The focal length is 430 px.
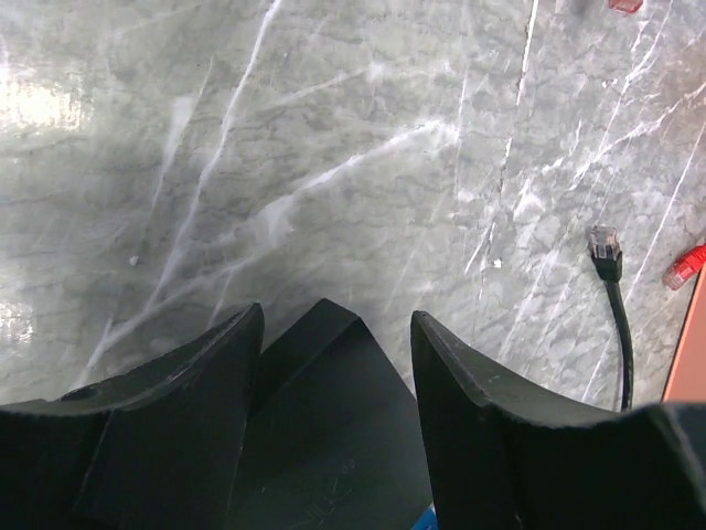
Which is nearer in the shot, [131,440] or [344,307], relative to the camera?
[131,440]

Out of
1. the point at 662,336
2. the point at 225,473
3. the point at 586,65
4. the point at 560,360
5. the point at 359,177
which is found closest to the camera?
the point at 225,473

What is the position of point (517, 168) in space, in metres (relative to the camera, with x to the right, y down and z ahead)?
(0.082, -0.049, 0.213)

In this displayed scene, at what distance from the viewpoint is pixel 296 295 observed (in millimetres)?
161

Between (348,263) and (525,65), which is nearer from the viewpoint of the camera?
(348,263)

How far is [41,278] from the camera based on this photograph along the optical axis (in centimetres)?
11.8

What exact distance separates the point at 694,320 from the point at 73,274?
43.4 centimetres

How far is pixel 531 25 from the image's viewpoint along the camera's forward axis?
0.199 metres

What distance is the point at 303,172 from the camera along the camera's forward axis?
153mm

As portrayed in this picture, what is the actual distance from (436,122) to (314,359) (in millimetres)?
109

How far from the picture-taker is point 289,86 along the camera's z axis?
145 mm

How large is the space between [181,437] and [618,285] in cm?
28.5

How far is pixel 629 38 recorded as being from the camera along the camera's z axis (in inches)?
9.53

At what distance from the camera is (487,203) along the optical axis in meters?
0.206

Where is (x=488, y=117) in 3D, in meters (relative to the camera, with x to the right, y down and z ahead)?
(0.062, -0.068, 0.196)

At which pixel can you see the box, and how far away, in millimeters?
(320, 420), 148 millimeters

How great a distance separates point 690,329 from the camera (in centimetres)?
35.6

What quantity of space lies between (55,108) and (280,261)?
3.08 inches
